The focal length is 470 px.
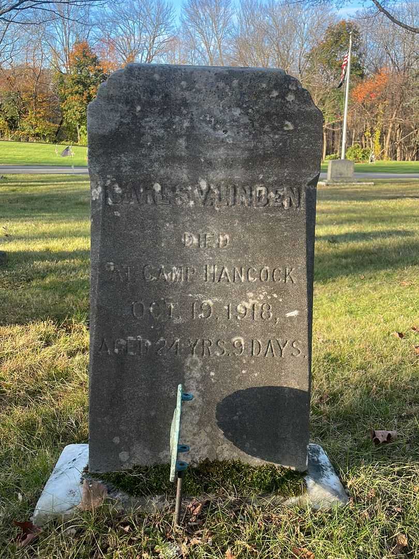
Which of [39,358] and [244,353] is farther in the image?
[39,358]

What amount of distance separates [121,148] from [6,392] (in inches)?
81.5

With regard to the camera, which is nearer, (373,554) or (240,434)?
(373,554)

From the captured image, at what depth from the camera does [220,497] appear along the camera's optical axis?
7.51 ft

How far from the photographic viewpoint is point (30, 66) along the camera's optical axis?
44562 mm

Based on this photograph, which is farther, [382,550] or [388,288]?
[388,288]

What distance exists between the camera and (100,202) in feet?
7.09

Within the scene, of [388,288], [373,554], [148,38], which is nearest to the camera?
[373,554]

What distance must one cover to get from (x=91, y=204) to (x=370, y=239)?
22.3 ft

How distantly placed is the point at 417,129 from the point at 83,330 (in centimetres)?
5031

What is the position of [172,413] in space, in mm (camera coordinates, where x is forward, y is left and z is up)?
(2371, 185, -671)

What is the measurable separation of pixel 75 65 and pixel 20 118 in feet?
24.1

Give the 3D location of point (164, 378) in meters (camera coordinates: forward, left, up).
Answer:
(2.34, 0.22, -0.49)

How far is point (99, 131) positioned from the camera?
2.09m

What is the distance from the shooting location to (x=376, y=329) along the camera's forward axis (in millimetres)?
4391

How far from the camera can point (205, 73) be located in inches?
82.2

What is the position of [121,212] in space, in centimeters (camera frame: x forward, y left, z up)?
(218, 40, 31)

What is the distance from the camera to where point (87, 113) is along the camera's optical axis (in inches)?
83.3

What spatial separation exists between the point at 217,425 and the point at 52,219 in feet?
27.8

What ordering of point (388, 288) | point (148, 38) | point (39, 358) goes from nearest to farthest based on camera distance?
1. point (39, 358)
2. point (388, 288)
3. point (148, 38)

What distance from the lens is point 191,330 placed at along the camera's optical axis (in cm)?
231

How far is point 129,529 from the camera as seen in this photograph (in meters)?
2.11

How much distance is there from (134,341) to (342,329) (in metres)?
2.68
